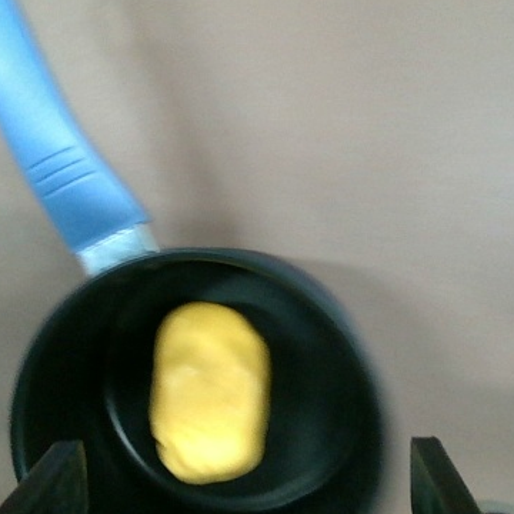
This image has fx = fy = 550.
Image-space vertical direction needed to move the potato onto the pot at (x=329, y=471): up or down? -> down
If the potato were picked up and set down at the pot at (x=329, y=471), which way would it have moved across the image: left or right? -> right
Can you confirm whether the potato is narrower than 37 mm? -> Nope.
